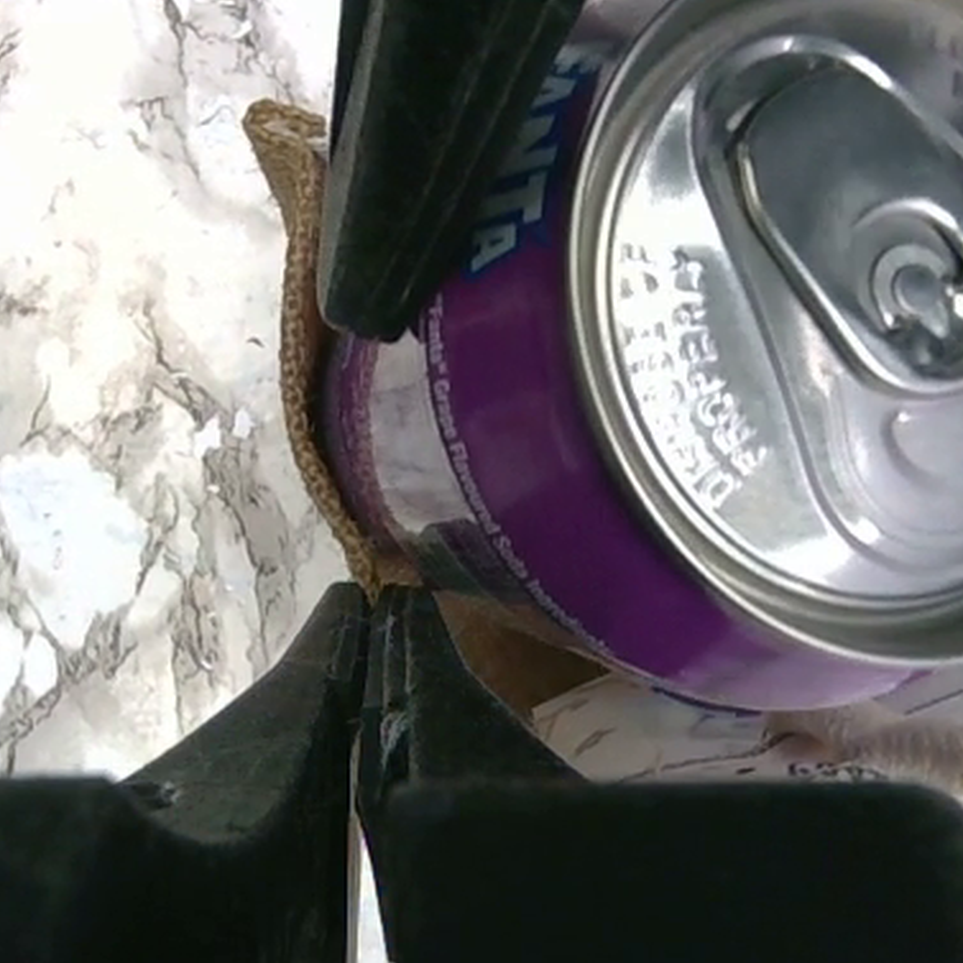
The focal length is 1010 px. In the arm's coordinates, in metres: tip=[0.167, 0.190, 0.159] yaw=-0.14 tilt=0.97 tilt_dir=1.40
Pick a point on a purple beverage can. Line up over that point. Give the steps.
Purple beverage can: pixel (813, 381)
Spot straight below the gripper: (365, 581)
Gap right in the picture ~ 0.030 m
Gap up in the picture ~ 0.019 m
Picture right, in the arm's axes = (cos(yaw), sin(yaw)) = (cos(-0.14), sin(-0.14)) = (0.990, -0.140)
Picture up, in the arm's axes = (-sin(yaw), cos(yaw)) = (0.140, 0.990)
Move = gap right * picture right + gap up * picture up = 0.030 * (0.990, -0.140) + 0.019 * (0.140, 0.990) = (0.032, 0.015) m
Goal = tip + move = (0.167, 0.190) + (0.032, 0.015) = (0.199, 0.205) m
Distance to move = sqrt(0.032**2 + 0.015**2) = 0.035 m
Lined up before the move (within 0.02 m)? 0.035 >= 0.02, so no
